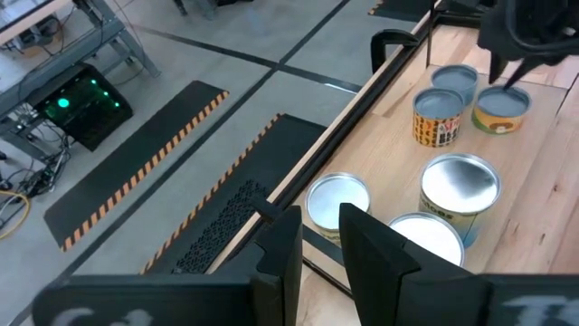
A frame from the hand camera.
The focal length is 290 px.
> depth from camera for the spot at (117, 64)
276.4 centimetres
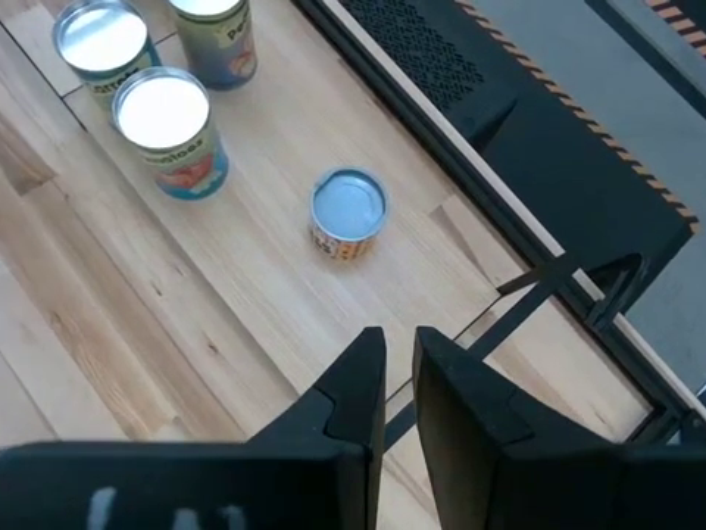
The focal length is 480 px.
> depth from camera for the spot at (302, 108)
47.8 centimetres
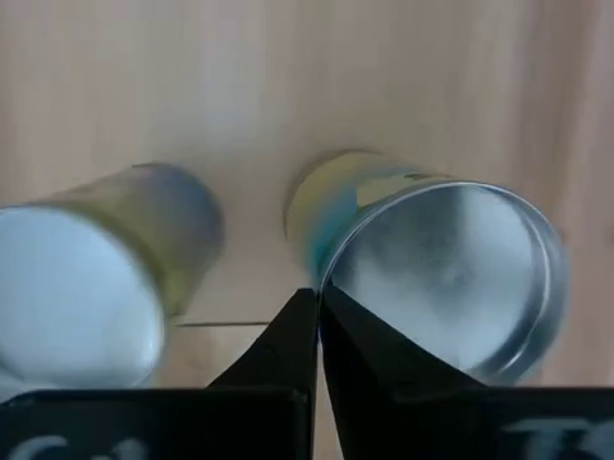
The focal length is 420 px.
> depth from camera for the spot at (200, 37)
22.1 centimetres
